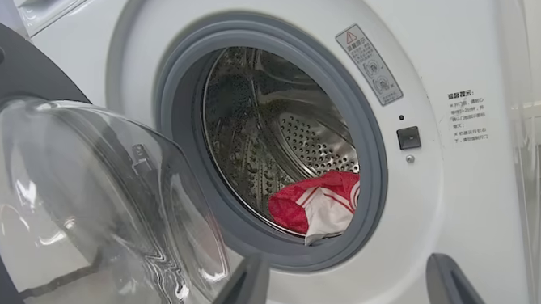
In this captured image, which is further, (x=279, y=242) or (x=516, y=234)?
(x=279, y=242)

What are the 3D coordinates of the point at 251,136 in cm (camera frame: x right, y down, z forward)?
(-3.4, -2.8, 76.2)

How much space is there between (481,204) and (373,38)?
7.05 inches

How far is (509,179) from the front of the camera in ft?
1.022

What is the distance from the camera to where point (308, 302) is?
52.1 cm

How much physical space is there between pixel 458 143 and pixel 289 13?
0.647ft

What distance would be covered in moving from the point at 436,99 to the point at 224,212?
1.146 feet

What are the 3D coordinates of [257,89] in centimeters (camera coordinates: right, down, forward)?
(-2.1, -11.3, 74.9)

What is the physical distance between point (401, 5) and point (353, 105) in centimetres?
10.1

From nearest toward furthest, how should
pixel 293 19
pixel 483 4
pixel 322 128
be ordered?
1. pixel 483 4
2. pixel 293 19
3. pixel 322 128

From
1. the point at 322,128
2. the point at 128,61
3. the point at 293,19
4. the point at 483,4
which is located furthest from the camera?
the point at 322,128

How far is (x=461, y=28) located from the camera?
296 mm

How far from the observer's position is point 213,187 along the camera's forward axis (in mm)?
582

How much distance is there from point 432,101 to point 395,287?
0.225 m

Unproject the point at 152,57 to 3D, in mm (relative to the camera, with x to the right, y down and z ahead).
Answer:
(-135, -109, 501)

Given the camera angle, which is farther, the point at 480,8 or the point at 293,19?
the point at 293,19

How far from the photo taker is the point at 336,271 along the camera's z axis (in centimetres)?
48.0

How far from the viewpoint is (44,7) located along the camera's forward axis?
543 millimetres

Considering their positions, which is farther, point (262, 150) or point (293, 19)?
point (262, 150)

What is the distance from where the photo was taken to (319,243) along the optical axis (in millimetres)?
550

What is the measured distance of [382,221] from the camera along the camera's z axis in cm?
41.4

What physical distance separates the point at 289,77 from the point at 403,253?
404mm

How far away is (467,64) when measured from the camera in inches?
11.87
